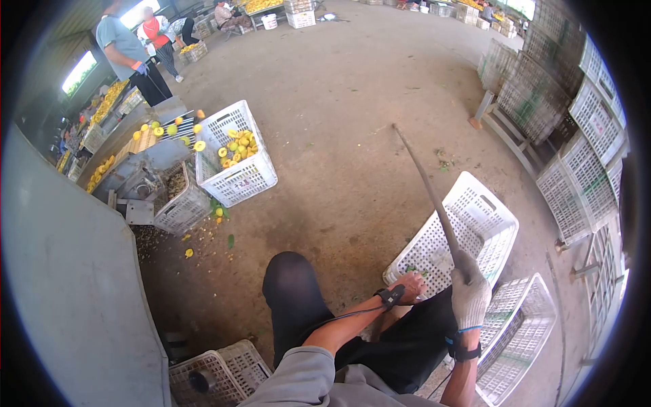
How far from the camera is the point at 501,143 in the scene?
1046mm

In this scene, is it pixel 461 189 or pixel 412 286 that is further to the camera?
pixel 461 189

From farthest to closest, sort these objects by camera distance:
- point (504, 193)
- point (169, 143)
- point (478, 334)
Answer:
point (504, 193) > point (169, 143) > point (478, 334)

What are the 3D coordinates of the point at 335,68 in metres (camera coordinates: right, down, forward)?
(0.154, -1.203, 1.540)

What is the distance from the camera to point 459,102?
122.9 centimetres

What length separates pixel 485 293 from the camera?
0.26 m

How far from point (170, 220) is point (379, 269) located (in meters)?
1.08

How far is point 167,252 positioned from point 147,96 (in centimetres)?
125.9

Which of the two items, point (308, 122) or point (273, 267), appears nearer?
point (273, 267)

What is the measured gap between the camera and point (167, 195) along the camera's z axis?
3.701ft

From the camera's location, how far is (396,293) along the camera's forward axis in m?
0.46

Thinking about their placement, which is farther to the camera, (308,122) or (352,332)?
(308,122)

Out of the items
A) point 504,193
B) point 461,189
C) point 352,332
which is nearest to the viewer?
point 352,332

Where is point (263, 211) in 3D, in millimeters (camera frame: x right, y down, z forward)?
(-279, 32, 1040)

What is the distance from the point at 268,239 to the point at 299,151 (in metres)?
0.52

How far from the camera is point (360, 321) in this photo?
39.0 centimetres

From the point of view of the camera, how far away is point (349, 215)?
960mm

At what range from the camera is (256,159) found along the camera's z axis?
889 mm

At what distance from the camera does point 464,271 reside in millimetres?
323

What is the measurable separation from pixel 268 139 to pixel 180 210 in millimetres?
684

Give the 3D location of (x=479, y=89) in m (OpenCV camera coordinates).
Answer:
(1.540, -1.111, 1.307)

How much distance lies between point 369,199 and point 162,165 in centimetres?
99.6

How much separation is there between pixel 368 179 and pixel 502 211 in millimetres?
681
